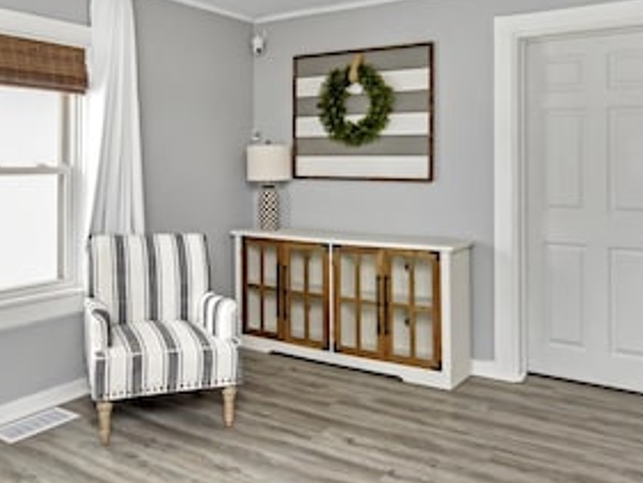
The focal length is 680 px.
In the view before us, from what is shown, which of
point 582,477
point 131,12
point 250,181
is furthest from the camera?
point 250,181

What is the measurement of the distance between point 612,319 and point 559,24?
1738mm

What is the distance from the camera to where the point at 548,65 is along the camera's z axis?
4199 mm

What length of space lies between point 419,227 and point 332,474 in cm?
201

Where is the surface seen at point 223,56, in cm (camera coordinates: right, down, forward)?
(-71, -133, 476)

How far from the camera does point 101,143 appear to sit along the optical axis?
3.73 metres

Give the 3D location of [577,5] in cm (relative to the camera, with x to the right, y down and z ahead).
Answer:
(144, -134, 389)

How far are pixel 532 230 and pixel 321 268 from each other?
1.35m

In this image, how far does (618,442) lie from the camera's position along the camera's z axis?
339 cm

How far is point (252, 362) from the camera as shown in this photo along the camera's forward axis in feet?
15.1

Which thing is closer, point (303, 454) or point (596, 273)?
point (303, 454)

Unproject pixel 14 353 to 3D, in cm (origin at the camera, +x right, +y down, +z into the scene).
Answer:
(-160, 58, 348)

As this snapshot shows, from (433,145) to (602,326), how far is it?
58.1 inches

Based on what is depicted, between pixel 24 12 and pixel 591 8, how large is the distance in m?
3.08

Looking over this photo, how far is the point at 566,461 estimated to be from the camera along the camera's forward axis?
3168 millimetres

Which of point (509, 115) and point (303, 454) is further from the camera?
point (509, 115)

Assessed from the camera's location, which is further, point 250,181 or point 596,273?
point 250,181

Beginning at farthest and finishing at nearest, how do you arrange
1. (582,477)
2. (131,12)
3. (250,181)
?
(250,181) → (131,12) → (582,477)

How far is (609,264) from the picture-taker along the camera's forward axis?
4121 mm

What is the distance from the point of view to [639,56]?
3932 millimetres

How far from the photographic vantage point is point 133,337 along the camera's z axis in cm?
342

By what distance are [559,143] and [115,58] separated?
8.80 ft

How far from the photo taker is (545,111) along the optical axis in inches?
167
